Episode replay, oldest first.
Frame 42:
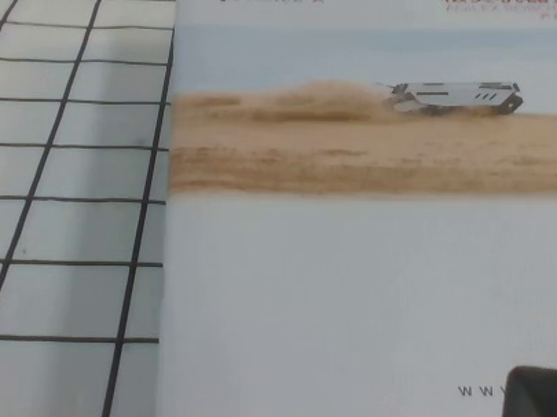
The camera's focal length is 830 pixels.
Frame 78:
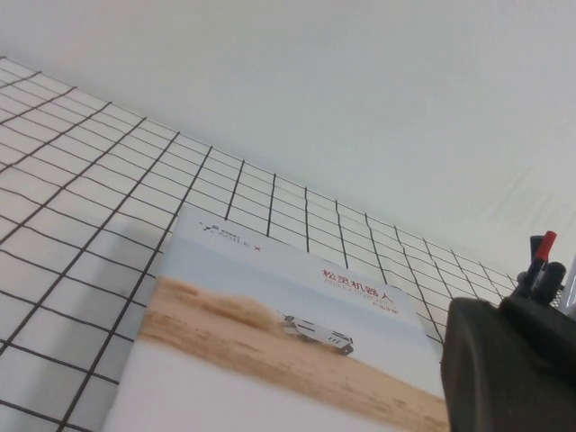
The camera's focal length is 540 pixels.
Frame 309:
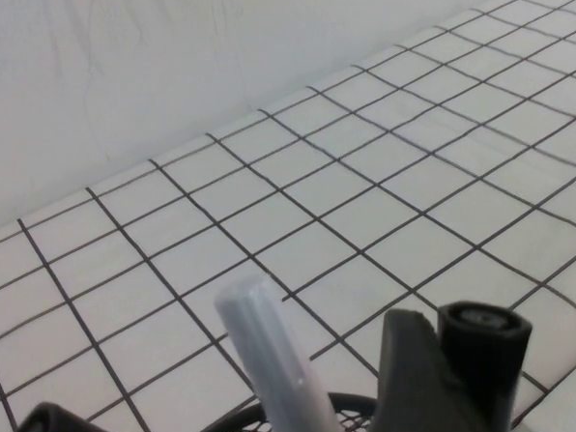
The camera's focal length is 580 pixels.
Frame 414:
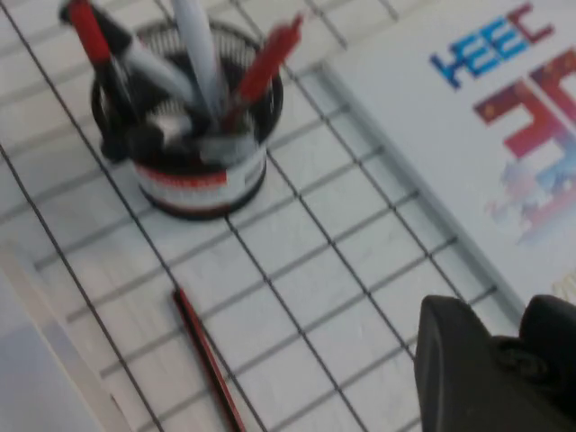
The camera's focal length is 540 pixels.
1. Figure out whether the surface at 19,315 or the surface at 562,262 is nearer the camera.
The surface at 19,315
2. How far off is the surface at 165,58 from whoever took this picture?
Roughly 27.8 cm
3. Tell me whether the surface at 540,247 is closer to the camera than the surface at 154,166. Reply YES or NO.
NO
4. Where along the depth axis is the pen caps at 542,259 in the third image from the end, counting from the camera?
Roughly 48.6 cm
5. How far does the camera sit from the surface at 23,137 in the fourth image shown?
Roughly 35.4 cm
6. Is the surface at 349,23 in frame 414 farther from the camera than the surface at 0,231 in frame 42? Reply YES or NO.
YES
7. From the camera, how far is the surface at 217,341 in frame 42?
Roughly 22.5 cm
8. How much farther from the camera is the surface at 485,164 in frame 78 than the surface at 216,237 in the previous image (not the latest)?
42.0 cm
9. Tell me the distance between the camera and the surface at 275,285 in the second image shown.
Roughly 39.6 cm
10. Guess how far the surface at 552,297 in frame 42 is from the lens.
Roughly 24.6 cm
